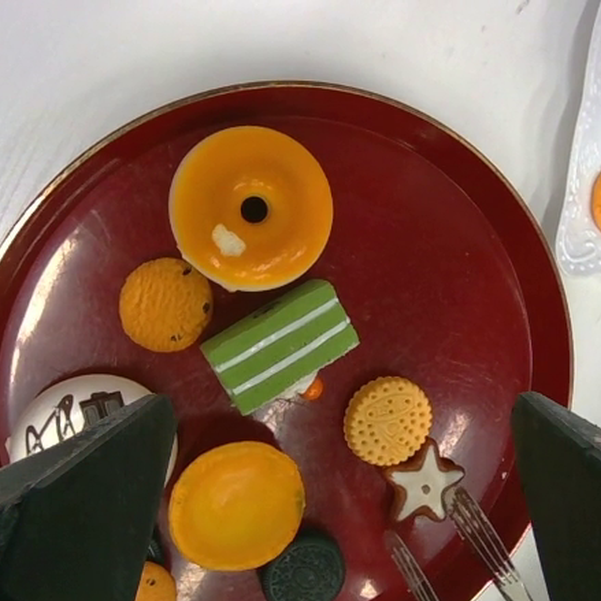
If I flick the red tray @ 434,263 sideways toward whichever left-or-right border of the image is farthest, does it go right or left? Left.
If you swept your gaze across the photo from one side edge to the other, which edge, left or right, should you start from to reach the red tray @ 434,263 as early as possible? Right.
